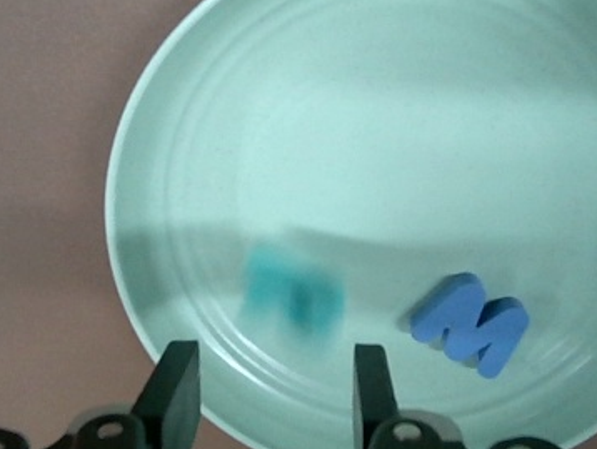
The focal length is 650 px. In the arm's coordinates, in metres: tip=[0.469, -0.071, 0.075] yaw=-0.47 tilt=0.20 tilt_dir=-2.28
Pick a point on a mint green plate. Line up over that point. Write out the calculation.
Mint green plate: at (407, 104)
Spot straight below the gripper: (297, 264)
Error right in the picture ≈ 0.039 m
Error up in the picture ≈ 0.060 m
Picture right, in the arm's axes = (cos(yaw), sin(yaw)) = (cos(-0.47), sin(-0.47)) = (0.892, -0.453)
Picture up, in the arm's axes = (-sin(yaw), cos(yaw)) = (0.453, 0.892)
Move = error right × picture right + error up × picture up = 0.039 × (0.892, -0.453) + 0.060 × (0.453, 0.892) = (0.062, 0.036) m
Target = tip + move = (0.469, -0.071) + (0.062, 0.036) = (0.531, -0.035) m
Length of the move = √(0.062² + 0.036²) = 0.072 m
Lined up before moving (within 0.02 m)? 0.072 ≥ 0.02, so no
